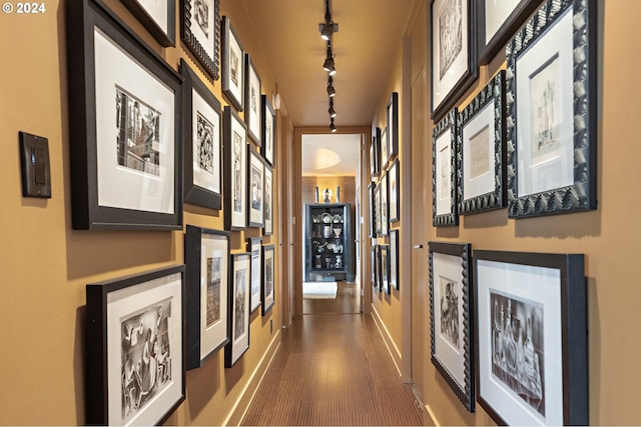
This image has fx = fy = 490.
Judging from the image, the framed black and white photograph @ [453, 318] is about 0.58 m long.
